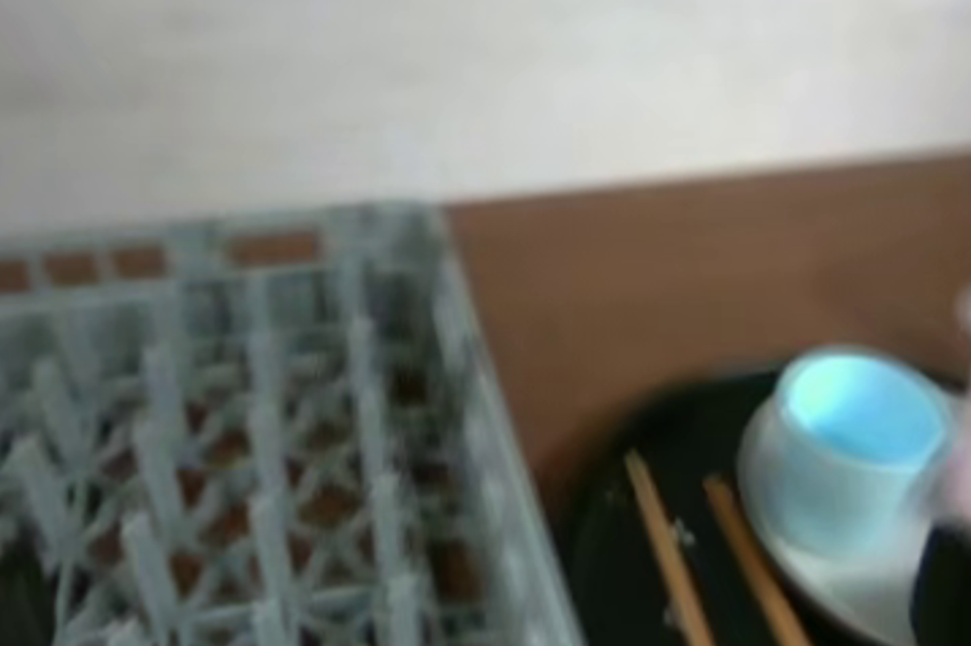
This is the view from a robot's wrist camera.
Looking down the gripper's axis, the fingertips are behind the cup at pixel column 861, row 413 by 31.6 centimeters.
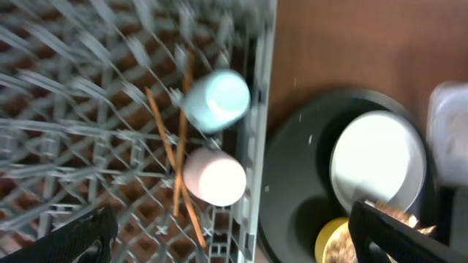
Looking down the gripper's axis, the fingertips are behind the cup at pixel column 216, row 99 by 19.1 centimeters.
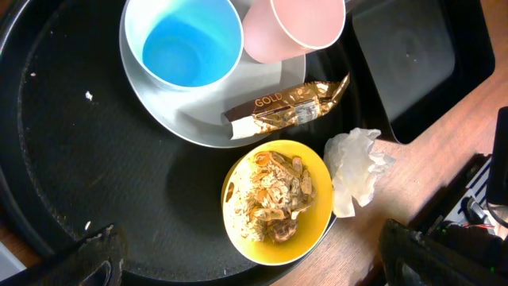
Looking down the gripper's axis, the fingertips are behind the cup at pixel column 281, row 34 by 15.0 centimeters.
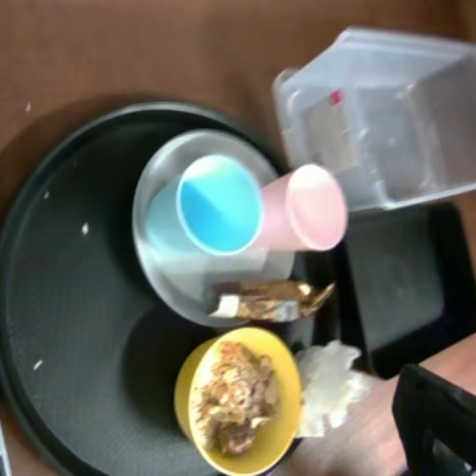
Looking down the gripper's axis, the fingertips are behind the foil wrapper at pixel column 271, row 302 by 27.1 centimeters.
